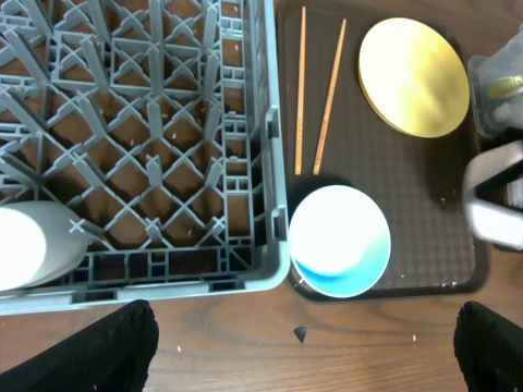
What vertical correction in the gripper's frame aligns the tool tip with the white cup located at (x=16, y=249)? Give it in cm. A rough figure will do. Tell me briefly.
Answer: Move 7 centimetres down.
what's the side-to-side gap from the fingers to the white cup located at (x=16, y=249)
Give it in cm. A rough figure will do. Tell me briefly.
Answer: 19 centimetres left, roughly.
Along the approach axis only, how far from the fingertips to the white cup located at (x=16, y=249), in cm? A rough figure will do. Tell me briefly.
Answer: Roughly 13 centimetres ahead of the tips.
